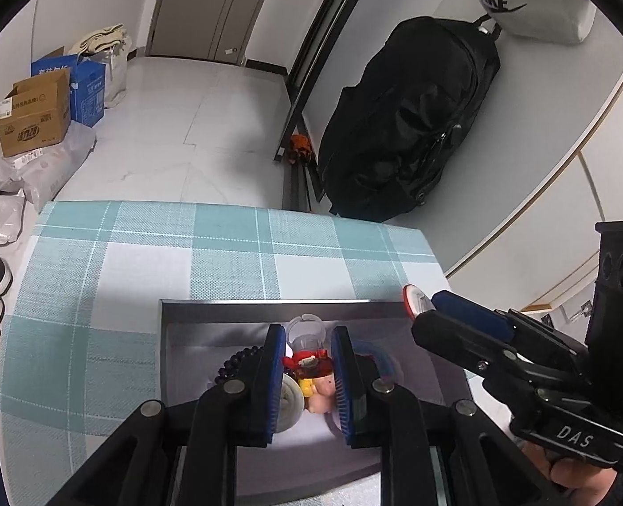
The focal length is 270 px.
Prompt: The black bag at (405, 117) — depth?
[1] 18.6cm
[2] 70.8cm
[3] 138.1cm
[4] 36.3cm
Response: [4] 36.3cm

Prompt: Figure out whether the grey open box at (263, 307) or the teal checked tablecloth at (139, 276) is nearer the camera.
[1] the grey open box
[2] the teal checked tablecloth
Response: [1] the grey open box

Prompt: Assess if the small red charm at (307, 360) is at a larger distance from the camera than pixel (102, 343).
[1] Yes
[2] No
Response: [2] No

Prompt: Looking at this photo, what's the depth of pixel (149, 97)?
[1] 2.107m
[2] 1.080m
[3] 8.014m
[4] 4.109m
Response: [2] 1.080m

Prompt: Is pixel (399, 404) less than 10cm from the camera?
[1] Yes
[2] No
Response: [1] Yes

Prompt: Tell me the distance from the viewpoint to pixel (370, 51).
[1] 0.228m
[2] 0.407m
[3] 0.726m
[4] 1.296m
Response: [3] 0.726m

